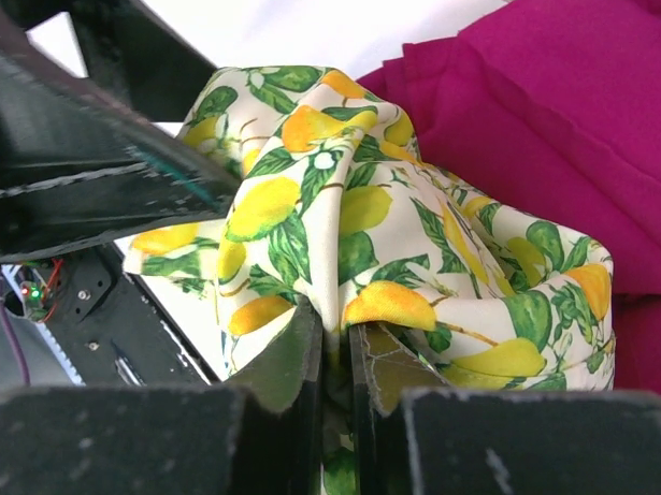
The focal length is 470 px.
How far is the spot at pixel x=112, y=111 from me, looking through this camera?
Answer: 5.5 inches
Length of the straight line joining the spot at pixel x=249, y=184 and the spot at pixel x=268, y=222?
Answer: 0.6 inches
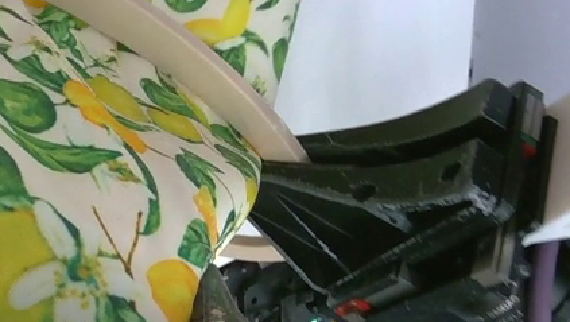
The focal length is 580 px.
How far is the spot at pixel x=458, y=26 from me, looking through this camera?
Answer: 23.1 inches
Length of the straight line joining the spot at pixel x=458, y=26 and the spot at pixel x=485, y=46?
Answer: 4.7 inches
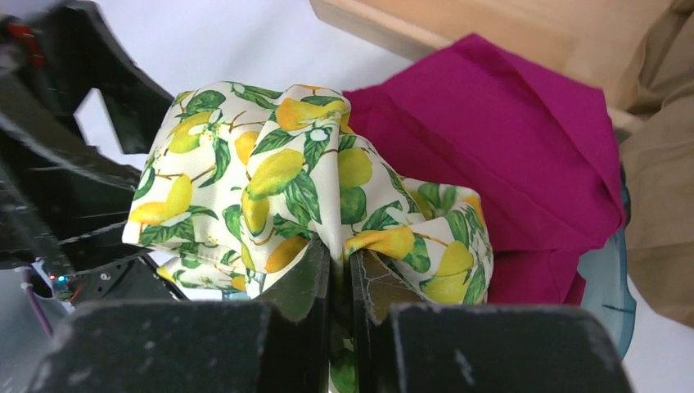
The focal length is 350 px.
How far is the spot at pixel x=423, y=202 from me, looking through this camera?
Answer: 6.2 inches
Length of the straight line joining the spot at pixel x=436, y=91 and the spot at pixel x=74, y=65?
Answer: 10.3 inches
